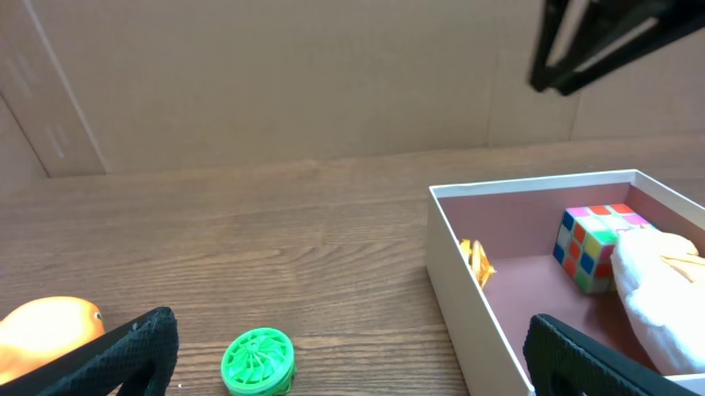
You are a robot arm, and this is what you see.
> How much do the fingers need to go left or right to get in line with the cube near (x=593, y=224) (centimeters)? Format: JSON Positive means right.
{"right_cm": 20.9}
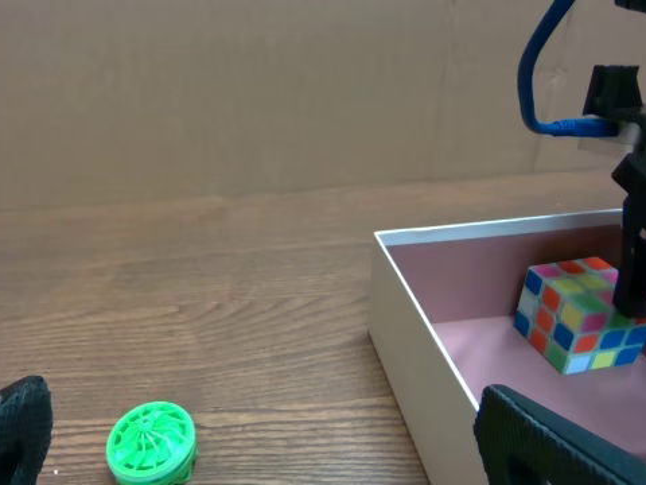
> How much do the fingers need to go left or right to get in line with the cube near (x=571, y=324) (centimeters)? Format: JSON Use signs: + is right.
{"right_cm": 20.1}
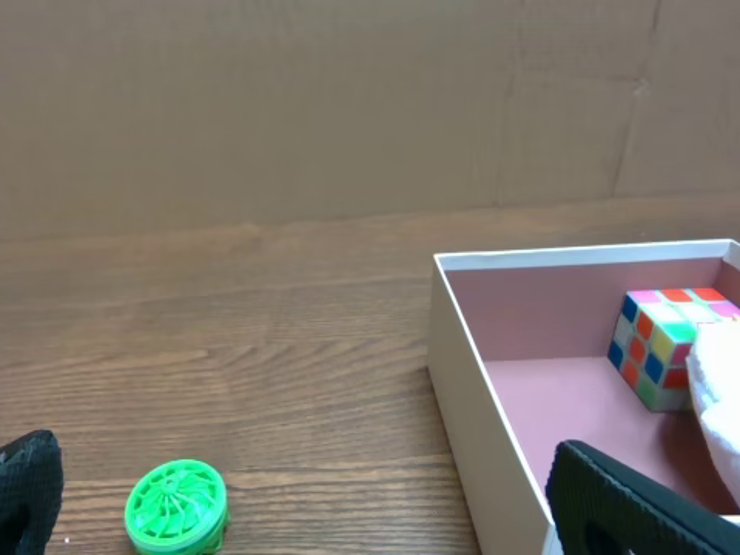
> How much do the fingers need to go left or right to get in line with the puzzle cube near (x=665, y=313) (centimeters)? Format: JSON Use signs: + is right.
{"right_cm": 22.0}
